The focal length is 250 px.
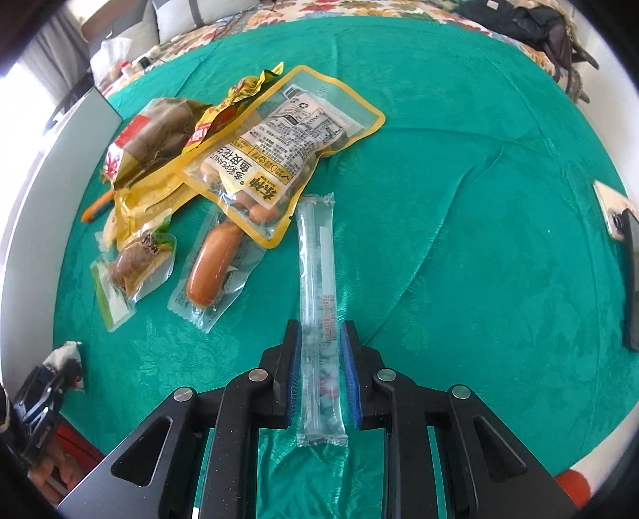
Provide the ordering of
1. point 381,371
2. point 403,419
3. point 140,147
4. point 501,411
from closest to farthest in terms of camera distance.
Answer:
1. point 403,419
2. point 381,371
3. point 501,411
4. point 140,147

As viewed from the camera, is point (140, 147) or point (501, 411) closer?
point (501, 411)

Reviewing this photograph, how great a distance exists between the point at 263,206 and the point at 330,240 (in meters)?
0.047

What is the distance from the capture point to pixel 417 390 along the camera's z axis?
67 millimetres

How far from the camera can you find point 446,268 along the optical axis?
139mm

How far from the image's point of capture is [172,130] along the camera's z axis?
17.4cm

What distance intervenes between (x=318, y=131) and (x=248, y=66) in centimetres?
22.3

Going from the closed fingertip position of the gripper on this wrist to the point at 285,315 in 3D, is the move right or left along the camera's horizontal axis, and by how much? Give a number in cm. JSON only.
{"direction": "left", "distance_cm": 1.9}

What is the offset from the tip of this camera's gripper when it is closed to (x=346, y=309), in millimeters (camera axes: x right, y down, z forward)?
(17, -10, 12)

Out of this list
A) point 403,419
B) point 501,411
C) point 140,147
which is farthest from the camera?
point 140,147

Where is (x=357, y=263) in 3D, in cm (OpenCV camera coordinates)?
(2.5, 0.0, 14.8)

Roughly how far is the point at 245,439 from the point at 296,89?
0.718 feet

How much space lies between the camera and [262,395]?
0.233ft

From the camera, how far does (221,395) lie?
0.072m

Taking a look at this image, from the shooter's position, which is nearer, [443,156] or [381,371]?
[381,371]

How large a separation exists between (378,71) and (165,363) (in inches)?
13.62

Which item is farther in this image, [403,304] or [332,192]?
[332,192]

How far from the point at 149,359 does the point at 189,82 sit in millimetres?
383

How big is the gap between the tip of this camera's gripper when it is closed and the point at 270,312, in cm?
3.5

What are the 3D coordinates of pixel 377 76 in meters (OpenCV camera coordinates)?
(0.066, -0.202, 0.204)

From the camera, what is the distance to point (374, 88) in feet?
0.647

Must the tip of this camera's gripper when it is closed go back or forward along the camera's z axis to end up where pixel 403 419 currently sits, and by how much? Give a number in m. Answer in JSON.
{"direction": "back", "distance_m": 0.075}

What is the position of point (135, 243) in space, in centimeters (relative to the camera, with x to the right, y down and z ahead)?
(-13.8, -1.6, 15.2)

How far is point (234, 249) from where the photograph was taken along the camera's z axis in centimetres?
15.0

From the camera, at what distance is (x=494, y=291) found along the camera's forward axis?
0.129m

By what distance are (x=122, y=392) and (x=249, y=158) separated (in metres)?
0.220

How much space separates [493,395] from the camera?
4.32 inches
